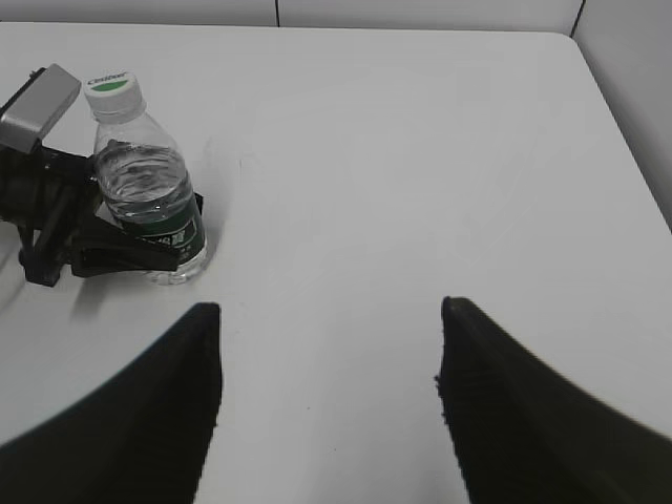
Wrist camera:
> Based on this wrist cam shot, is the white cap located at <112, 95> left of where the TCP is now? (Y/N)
Y
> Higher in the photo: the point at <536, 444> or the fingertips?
the fingertips
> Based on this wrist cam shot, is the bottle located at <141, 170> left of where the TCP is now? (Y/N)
Y
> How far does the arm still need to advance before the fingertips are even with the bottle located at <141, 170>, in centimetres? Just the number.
22.6
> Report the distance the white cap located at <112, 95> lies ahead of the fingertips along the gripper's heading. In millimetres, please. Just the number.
209
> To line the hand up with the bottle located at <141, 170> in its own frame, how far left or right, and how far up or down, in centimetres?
12.0 to the left, 2.9 down
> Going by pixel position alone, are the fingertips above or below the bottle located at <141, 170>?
below
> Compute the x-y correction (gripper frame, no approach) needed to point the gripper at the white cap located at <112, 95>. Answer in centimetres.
12.3 to the left, 2.2 up
